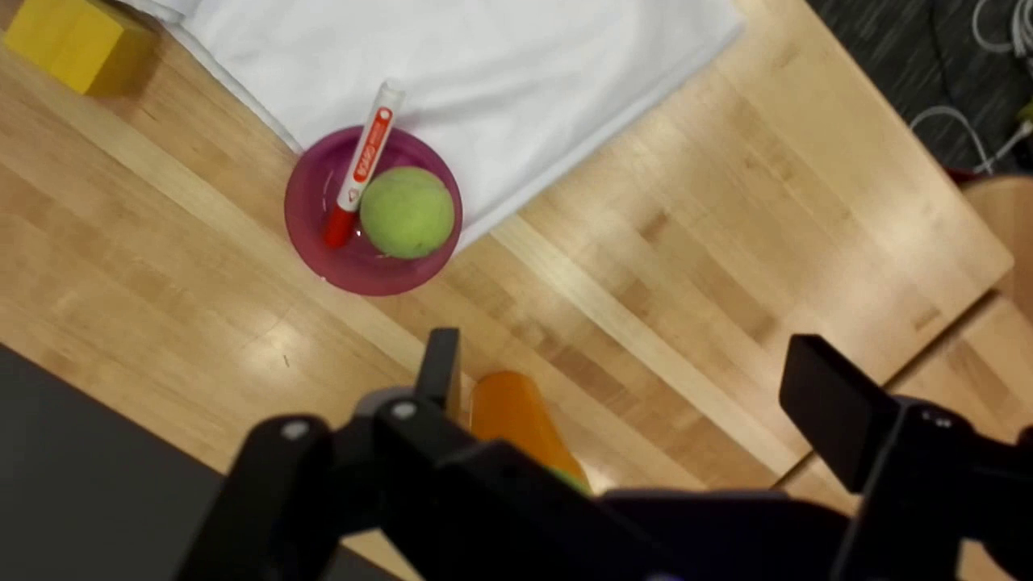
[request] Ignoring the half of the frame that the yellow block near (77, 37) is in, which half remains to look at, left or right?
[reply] right
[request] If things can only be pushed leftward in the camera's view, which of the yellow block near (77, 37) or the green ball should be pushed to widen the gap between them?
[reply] the yellow block
